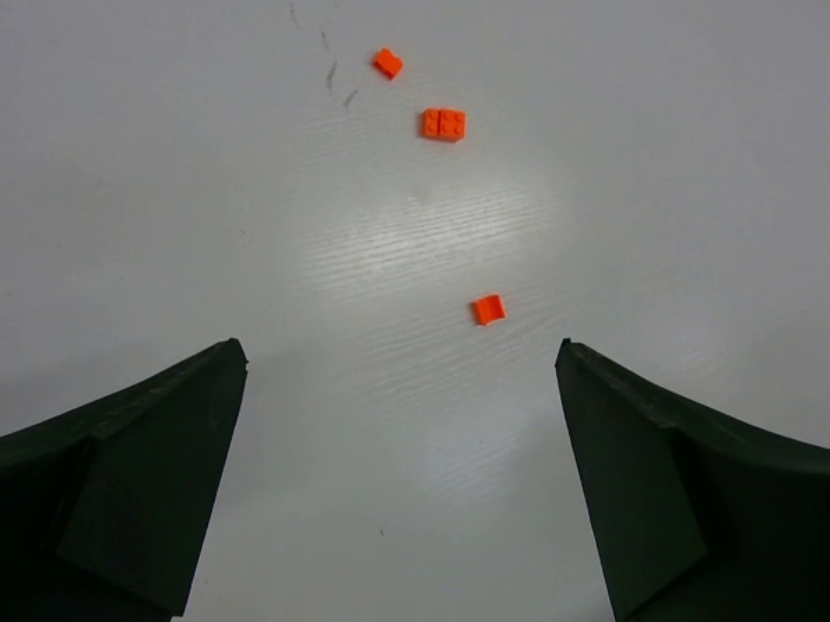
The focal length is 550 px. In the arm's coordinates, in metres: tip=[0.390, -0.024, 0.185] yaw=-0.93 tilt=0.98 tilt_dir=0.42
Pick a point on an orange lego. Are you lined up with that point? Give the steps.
Orange lego: at (488, 308)
Spot straight below the gripper: (316, 342)
Gap right in the picture ≈ 0.107 m
Gap up in the picture ≈ 0.020 m
Picture right, in the arm's axes = (cos(yaw), sin(yaw)) = (cos(-0.93), sin(-0.93)) = (0.598, -0.802)
Picture up, in the arm's axes = (-sin(yaw), cos(yaw)) = (0.802, 0.598)
Move = gap right × picture right + gap up × picture up = 0.107 × (0.598, -0.802) + 0.020 × (0.802, 0.598) = (0.080, -0.074) m
Target = tip + move = (0.390, -0.024) + (0.080, -0.074) = (0.470, -0.098) m
Distance to move = √(0.080² + (-0.074)²) = 0.109 m
Lined up (within 0.02 m)? 0.109 ≥ 0.02, so no
